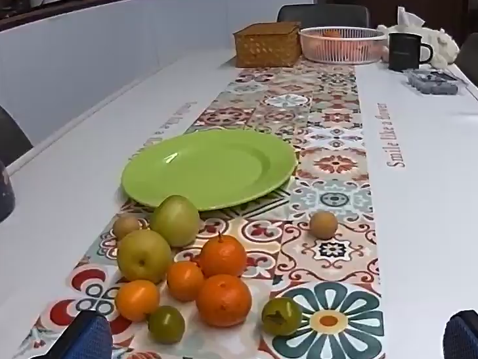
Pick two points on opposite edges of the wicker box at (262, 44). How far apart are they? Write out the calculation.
Actual size ~ 17.1 cm
Edges: (235, 46), (299, 43)
Size in the image = sqrt((299 - 235)**2 + (46 - 43)**2) = 64 px
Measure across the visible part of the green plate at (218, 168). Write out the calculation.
Actual size ~ 21.8 cm
Edges: (122, 184), (294, 155)
Size in the image = sqrt((294 - 122)**2 + (184 - 155)**2) = 174 px
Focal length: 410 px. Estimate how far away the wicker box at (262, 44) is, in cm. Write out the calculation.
Depth = focal length * actual size / size in the image = 410 * 17.1 / 64 = 109.5 cm
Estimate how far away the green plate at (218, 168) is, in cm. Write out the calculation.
Depth = focal length * actual size / size in the image = 410 * 21.8 / 174 = 51.4 cm
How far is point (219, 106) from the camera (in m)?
0.779
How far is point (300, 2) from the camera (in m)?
1.935
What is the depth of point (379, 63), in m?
1.076
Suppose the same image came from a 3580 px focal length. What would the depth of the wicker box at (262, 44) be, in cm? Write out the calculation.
Depth = focal length * actual size / size in the image = 3580 * 17.1 / 64 = 956.5 cm
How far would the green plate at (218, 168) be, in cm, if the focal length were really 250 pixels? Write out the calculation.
Depth = focal length * actual size / size in the image = 250 * 21.8 / 174 = 31.3 cm
